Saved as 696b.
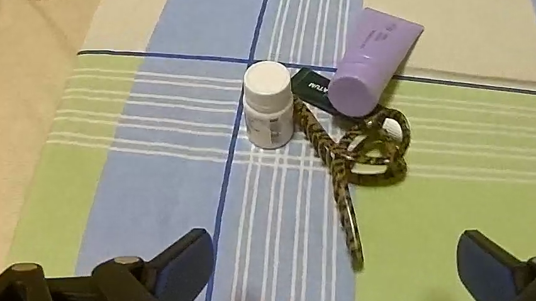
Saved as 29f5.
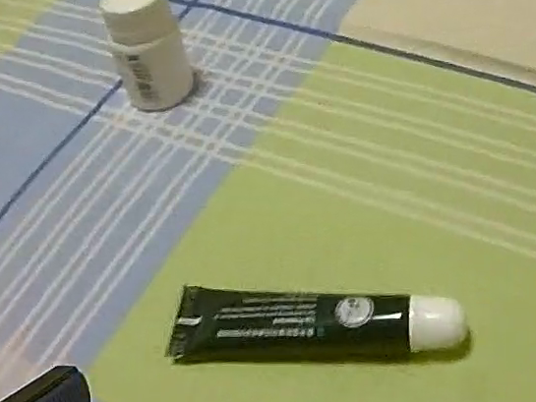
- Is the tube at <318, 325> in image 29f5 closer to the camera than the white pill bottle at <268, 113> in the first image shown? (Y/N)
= Y
